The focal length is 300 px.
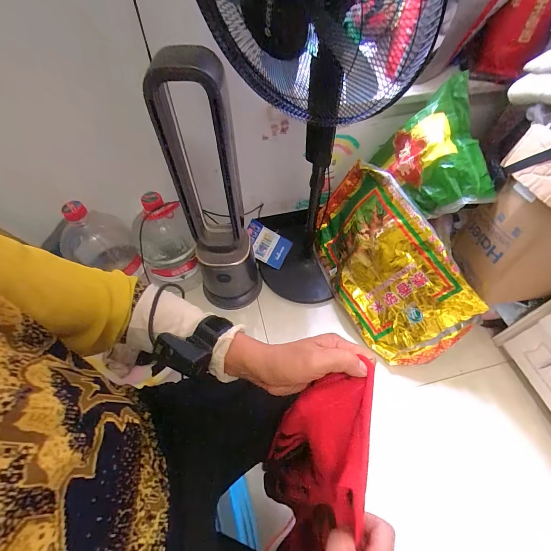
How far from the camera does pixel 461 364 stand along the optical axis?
104.9 centimetres

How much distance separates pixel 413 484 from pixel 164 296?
935 millimetres

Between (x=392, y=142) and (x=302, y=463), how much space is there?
39.93 inches

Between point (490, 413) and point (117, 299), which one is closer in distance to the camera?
point (117, 299)

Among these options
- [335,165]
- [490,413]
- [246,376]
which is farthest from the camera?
[335,165]

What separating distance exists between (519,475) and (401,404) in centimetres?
35.1

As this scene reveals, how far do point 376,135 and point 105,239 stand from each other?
1076 millimetres

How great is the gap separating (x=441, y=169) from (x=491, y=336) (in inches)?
25.69

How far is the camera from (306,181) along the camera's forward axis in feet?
4.057

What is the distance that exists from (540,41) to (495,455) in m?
1.317

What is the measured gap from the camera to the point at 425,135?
0.931 meters

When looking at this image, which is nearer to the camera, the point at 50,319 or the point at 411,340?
the point at 50,319

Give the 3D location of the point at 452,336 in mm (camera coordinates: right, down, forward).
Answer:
(562, 193, 958)

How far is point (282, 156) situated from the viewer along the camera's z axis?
1.142m

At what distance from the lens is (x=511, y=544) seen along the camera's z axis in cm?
77.1

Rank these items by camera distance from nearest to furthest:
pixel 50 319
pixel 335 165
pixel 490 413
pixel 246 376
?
pixel 50 319 < pixel 246 376 < pixel 490 413 < pixel 335 165

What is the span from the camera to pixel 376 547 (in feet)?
0.958

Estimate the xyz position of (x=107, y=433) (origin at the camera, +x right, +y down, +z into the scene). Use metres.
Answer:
(-0.144, 0.135, 0.258)

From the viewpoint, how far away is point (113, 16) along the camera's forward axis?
0.690 metres

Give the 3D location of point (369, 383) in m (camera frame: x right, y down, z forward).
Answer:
(0.094, 0.109, 0.304)

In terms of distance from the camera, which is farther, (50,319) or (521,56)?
(521,56)

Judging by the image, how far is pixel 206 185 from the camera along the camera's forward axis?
1.110 meters

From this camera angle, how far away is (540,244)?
0.766 meters
